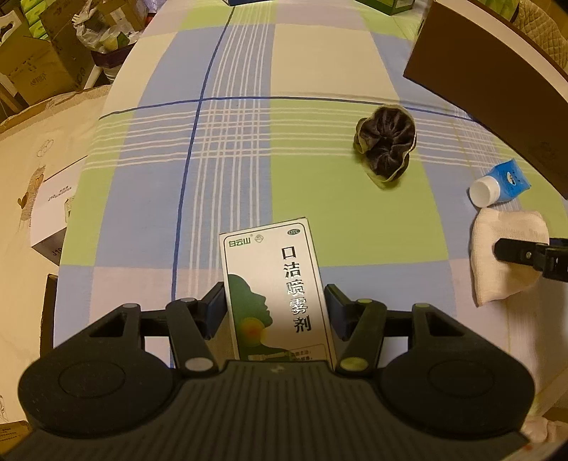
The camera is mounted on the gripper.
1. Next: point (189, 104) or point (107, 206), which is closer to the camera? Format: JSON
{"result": "point (107, 206)"}
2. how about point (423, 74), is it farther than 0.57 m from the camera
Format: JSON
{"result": false}
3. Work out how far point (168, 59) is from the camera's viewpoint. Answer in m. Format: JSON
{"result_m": 0.27}
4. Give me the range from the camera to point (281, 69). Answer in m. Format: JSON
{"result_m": 0.26}
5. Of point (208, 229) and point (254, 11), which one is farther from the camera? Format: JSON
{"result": "point (254, 11)"}
